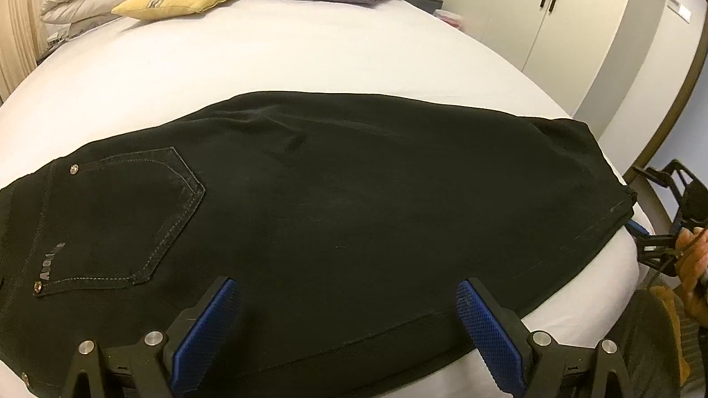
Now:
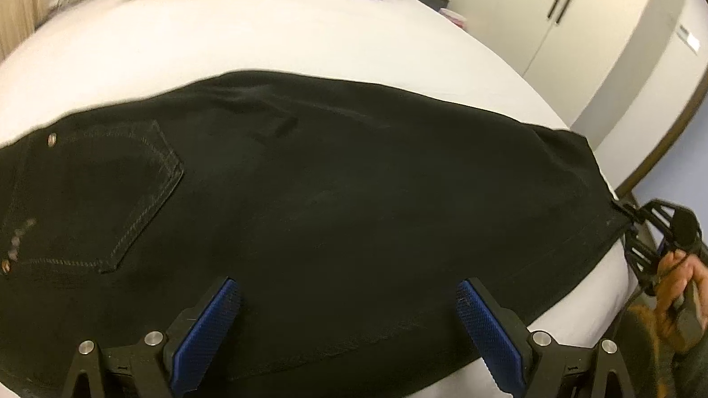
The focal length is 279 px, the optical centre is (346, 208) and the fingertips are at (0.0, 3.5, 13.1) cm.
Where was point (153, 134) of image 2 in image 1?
[172, 158]
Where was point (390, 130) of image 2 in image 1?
[391, 138]
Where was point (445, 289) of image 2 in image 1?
[451, 287]
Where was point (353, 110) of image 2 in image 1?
[358, 121]
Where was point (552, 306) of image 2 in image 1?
[557, 294]
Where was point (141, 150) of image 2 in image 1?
[163, 173]
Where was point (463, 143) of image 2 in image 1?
[462, 144]
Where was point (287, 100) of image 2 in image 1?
[295, 118]
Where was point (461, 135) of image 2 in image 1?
[460, 137]
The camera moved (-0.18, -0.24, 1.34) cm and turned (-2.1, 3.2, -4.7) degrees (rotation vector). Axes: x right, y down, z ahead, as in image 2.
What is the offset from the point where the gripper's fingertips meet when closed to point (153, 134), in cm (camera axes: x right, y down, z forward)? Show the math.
Match in image 1: (172, 158)
Lens distortion: too large to triangulate
Depth ~ 15.6 cm
Right of the camera ~ -13.6 cm
Down from the camera ~ -5.2 cm
From the fingertips = (right, down, depth) - fingertips = (-13.6, -5.2, 15.6) - (0.0, 3.5, 13.1) = (-13.6, -8.7, 2.5) cm
Would closing now pinch that exact spot? no
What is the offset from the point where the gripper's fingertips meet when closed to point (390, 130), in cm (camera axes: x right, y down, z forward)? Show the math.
Match in image 1: (391, 138)
Lens distortion: small
Without the rotation = (391, 138) rotated by (2.1, -3.2, 4.7) degrees = (382, 131)
Parallax in x = 382 - 390 = -8 px, too small to triangulate
Depth ~ 20.1 cm
Right of the camera ~ 3.2 cm
Down from the camera ~ -5.8 cm
From the fingertips = (right, down, depth) - fingertips = (3.2, -5.8, 20.1) - (0.0, 3.5, 13.1) = (3.2, -9.3, 7.0) cm
Would closing now pinch that exact spot? no
